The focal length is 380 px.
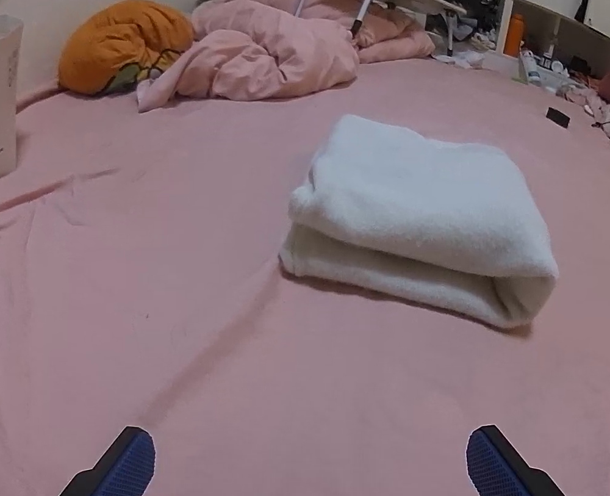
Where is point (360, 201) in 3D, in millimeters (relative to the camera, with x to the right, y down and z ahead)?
(40, -35, 276)

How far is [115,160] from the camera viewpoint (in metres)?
0.48

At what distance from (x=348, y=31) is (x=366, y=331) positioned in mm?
945

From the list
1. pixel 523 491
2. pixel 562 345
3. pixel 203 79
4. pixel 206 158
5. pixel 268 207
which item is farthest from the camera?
pixel 203 79

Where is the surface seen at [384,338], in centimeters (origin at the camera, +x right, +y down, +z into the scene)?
(5.6, 6.2, 25.5)

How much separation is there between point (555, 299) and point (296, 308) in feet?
0.82

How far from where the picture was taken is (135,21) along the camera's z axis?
2.310ft

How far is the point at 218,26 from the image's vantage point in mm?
848

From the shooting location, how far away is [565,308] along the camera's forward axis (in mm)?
294

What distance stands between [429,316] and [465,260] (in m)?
0.05

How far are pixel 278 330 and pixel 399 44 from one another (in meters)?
1.23

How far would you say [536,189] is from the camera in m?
0.48

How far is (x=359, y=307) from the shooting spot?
11.09 inches

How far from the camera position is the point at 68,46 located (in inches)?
28.45

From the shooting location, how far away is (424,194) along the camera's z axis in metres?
0.28

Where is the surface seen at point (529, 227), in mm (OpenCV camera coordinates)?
(169, -22, 251)

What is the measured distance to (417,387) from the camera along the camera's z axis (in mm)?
220

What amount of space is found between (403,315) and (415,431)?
0.10m

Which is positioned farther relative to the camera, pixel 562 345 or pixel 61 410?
pixel 562 345

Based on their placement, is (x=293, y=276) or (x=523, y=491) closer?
(x=523, y=491)

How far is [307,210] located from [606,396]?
0.28 metres

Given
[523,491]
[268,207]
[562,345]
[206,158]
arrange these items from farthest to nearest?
1. [206,158]
2. [268,207]
3. [562,345]
4. [523,491]

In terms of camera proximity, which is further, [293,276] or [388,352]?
[293,276]
